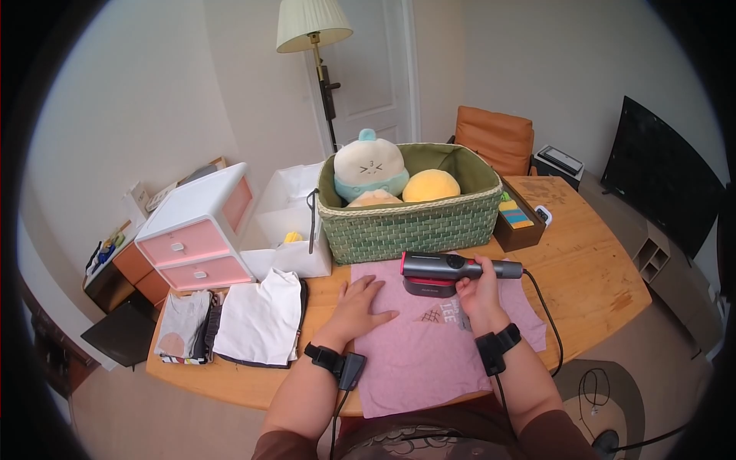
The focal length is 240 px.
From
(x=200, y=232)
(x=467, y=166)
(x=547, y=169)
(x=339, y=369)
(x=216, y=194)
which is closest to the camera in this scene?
(x=339, y=369)

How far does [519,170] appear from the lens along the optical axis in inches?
55.36

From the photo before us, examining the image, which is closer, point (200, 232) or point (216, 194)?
point (200, 232)

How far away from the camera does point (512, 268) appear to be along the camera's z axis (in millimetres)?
394

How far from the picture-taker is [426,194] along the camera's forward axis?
1.899 feet

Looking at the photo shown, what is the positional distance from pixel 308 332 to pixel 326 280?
131 millimetres

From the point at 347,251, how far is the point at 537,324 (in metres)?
0.45

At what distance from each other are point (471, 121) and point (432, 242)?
1207 mm

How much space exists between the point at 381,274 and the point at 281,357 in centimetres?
27.9

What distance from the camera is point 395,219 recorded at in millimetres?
465

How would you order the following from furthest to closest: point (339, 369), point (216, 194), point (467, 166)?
1. point (467, 166)
2. point (216, 194)
3. point (339, 369)

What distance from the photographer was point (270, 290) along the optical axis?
19.48 inches

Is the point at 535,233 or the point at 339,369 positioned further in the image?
the point at 535,233

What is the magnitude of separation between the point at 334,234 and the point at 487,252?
0.36 meters

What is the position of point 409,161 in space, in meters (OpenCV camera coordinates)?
(0.095, -0.236, 0.665)

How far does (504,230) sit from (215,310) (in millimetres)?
728

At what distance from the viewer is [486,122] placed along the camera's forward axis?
1188 millimetres

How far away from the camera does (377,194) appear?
1.801ft

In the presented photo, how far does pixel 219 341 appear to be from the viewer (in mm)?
376

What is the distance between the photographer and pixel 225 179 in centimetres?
49.1

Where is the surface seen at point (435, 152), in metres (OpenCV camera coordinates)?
(0.171, -0.262, 0.648)

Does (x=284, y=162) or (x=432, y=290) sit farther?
(x=284, y=162)

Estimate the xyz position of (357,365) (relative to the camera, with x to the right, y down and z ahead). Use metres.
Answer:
(-0.033, 0.207, 0.355)
